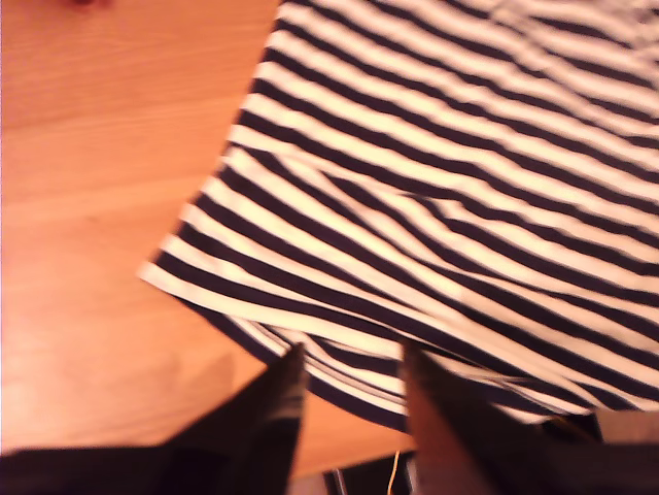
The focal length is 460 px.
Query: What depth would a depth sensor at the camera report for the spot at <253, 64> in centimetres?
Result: ~27.3 centimeters
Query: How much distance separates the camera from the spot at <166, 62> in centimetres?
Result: ~26.9 centimeters
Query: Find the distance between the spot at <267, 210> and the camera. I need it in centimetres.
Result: ~26.7 centimeters
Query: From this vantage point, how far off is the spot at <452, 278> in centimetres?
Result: ~27.1 centimeters
